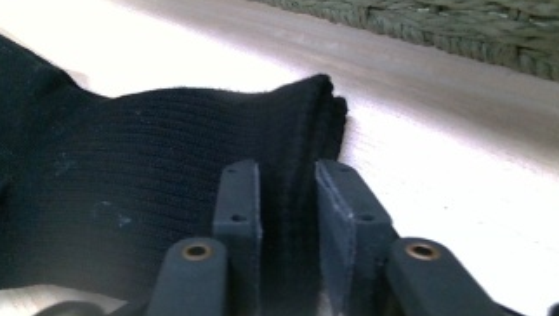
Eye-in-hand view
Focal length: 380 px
(1) Report the depth value at the spot at (73,131).
(A) 68 mm
(B) 300 mm
(C) 627 mm
(D) 143 mm
Solution: (D) 143 mm
(2) For this image, determine the depth of the spot at (176,153).
(A) 112 mm
(B) 54 mm
(C) 234 mm
(D) 26 mm
Solution: (A) 112 mm
(3) I'd like the distance from the camera to the spot at (233,148).
(A) 109 mm
(B) 75 mm
Solution: (A) 109 mm
(4) What depth would a depth sensor at the camera report for the spot at (308,237)?
(A) 62 mm
(B) 127 mm
(C) 43 mm
(D) 89 mm
Solution: (D) 89 mm
(5) Say the depth of the spot at (360,179).
(A) 44 mm
(B) 23 mm
(C) 84 mm
(D) 12 mm
Solution: (C) 84 mm
